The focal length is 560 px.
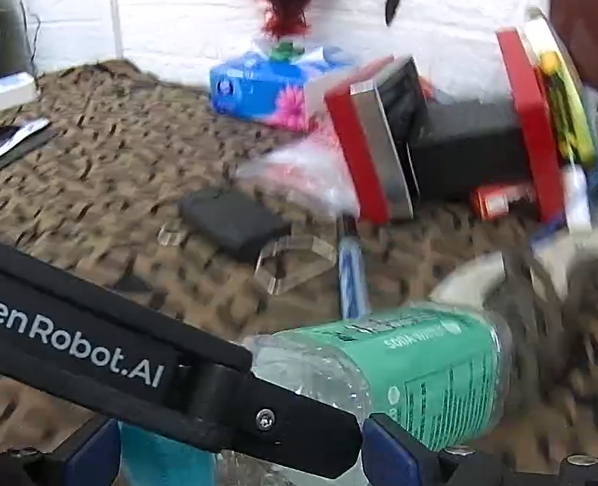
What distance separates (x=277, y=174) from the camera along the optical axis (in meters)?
0.438

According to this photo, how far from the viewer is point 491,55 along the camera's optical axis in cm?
51.6

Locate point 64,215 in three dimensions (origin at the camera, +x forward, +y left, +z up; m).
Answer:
(0.429, 0.188, 0.025)

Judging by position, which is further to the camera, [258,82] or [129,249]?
[258,82]

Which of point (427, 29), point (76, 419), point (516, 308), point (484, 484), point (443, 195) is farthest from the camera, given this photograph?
point (427, 29)

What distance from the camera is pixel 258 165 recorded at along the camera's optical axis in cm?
44.4

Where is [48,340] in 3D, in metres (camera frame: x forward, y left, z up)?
(0.082, 0.040, -0.015)

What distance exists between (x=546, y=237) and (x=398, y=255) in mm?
114

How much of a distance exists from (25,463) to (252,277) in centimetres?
26.5

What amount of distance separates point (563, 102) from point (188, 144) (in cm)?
35.5

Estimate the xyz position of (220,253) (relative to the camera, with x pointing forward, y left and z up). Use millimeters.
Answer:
(368, 51, -7)

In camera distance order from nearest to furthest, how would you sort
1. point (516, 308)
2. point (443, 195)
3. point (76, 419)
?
point (76, 419), point (516, 308), point (443, 195)

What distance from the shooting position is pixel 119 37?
2.735 ft

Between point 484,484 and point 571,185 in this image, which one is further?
point 571,185

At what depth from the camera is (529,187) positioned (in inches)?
15.16

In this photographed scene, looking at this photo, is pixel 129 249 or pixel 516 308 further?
pixel 129 249

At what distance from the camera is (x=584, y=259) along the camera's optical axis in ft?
0.973

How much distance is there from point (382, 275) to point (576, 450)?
0.537 feet

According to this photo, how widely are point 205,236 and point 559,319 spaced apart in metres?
0.232

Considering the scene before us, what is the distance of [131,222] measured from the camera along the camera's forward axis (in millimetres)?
411

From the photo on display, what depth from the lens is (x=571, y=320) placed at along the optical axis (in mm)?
268

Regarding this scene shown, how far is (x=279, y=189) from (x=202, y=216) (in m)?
0.082

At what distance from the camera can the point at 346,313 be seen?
1.011ft
